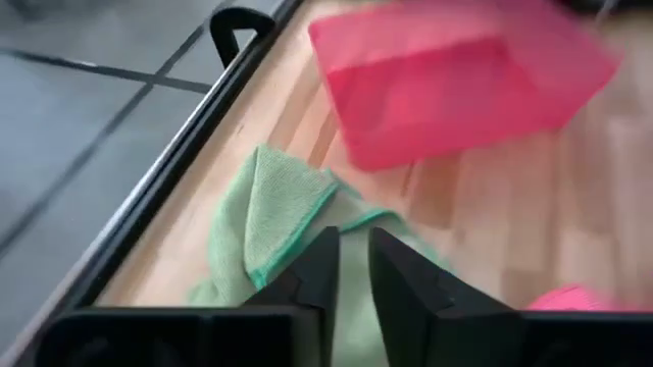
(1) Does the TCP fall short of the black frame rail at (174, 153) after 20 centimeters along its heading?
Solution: Yes
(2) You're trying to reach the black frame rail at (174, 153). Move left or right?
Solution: Left
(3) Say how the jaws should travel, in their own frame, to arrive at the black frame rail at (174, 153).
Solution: Left: 18.2 centimeters, down: 3.4 centimeters, forward: 25.8 centimeters
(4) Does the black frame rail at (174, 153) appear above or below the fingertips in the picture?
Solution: Above
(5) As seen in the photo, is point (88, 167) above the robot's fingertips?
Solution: Yes
